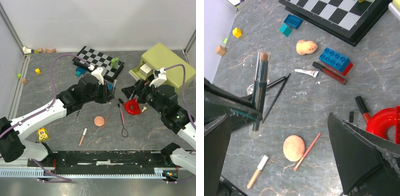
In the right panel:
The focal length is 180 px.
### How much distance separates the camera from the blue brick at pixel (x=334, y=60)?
approximately 39.5 centimeters

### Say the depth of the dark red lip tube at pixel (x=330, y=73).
approximately 42.3 centimeters

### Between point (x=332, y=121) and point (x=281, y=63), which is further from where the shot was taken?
point (x=281, y=63)

